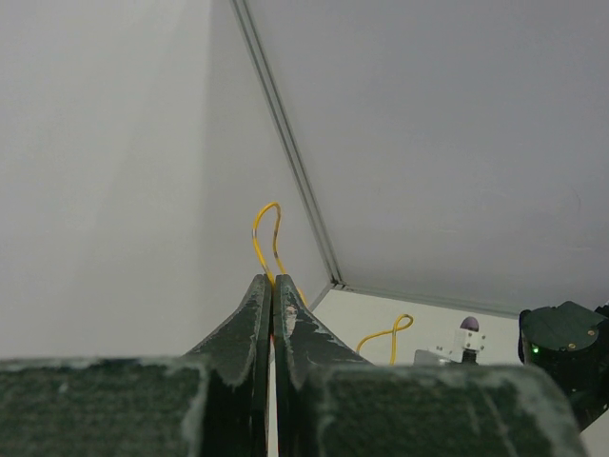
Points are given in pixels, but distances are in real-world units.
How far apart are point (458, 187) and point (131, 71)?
69.3 cm

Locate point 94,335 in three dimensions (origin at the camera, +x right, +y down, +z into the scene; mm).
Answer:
(-367, 187, 693)

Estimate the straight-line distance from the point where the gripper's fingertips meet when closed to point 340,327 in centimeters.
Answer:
94.5

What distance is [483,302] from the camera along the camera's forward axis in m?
1.015

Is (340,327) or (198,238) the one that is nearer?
(198,238)

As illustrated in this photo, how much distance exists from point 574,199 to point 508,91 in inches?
9.35

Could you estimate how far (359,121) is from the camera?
0.944m

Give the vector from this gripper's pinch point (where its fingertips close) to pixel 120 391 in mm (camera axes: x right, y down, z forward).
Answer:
(-3, -6, -118)

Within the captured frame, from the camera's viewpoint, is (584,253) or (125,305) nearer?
(125,305)

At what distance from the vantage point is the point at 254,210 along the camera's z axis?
0.995m

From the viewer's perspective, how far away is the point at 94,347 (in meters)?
0.695

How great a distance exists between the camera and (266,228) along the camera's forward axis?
1.030 meters

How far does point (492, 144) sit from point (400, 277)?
1.463 feet

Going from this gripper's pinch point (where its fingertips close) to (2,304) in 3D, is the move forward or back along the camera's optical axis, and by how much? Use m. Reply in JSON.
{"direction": "forward", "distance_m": 0.431}

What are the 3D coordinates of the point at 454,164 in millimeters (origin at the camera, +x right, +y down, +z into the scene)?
(311, -134, 879)

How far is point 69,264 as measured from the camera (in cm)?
65.5

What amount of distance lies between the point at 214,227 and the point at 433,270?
1.832 feet

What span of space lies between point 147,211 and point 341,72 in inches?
19.88

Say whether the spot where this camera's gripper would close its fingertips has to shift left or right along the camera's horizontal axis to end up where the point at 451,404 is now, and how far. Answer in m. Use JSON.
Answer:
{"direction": "right", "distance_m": 0.023}

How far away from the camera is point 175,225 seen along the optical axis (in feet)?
2.685

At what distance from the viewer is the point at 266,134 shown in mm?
1016

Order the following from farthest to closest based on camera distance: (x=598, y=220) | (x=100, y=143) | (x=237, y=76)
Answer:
(x=237, y=76)
(x=598, y=220)
(x=100, y=143)

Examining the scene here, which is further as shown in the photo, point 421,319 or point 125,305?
point 421,319

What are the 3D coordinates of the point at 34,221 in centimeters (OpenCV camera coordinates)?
(-41.9, -1.1, 61.0)

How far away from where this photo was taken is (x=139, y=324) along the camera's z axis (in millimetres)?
762

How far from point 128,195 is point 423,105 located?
1.978ft

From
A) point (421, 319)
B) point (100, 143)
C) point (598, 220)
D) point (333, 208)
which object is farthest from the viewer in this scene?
point (333, 208)
